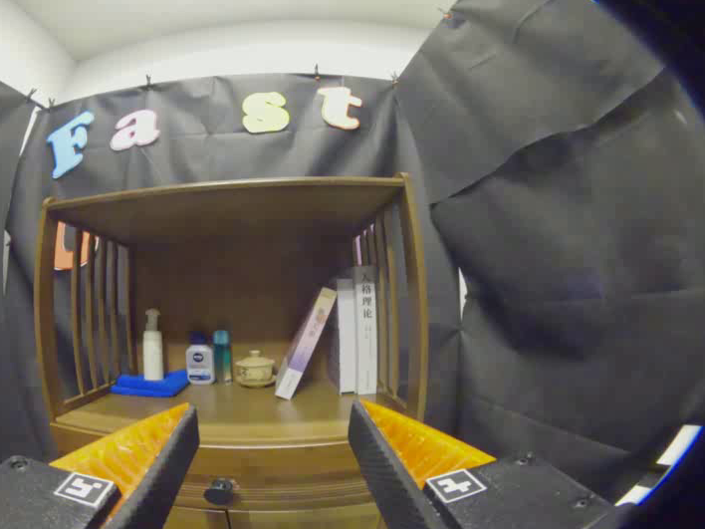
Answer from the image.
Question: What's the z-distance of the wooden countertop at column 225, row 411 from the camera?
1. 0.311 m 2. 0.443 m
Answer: 2

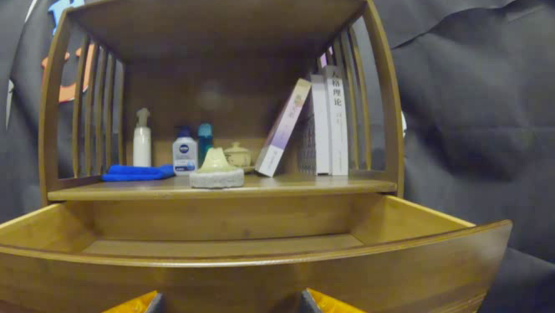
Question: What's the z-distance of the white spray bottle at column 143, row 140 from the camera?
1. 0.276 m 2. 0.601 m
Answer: 2

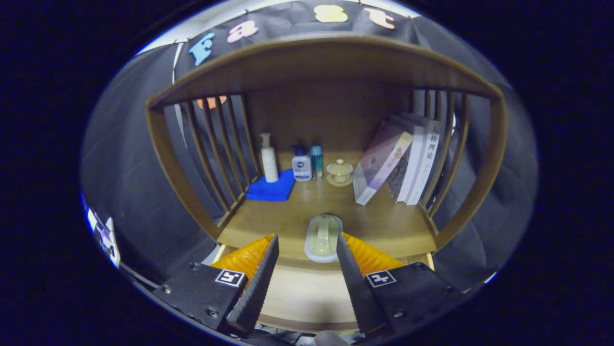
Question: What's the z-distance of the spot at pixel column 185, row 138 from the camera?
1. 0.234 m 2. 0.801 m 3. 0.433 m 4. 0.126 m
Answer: 2

